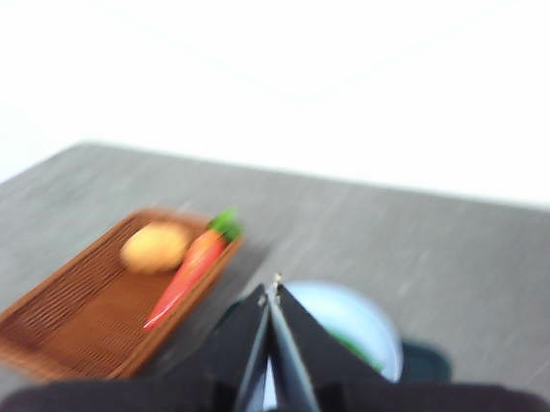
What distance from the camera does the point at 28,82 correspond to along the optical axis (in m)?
1.01

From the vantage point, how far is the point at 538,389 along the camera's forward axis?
44.9 centimetres

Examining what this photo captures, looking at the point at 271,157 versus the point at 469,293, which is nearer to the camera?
the point at 469,293

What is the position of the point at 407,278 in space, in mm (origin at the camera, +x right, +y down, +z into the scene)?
(180, 98, 601)

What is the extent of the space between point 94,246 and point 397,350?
0.41 meters

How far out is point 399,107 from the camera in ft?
2.38

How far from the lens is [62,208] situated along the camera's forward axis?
0.81m

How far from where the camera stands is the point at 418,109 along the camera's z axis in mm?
715

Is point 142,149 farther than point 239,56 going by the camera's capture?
Yes

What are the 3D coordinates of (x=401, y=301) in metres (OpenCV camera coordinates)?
(0.162, 0.123, 0.565)

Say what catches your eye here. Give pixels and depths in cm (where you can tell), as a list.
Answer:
- pepper (364, 354)
- plate (359, 314): 51.5 cm

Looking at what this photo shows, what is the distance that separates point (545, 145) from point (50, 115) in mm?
1015

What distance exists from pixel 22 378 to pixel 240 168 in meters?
0.54

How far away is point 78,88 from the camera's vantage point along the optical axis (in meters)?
0.97

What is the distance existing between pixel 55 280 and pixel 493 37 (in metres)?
0.67

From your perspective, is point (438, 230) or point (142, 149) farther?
point (142, 149)

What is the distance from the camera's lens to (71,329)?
21.18 inches

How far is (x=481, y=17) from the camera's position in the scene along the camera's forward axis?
61.8cm
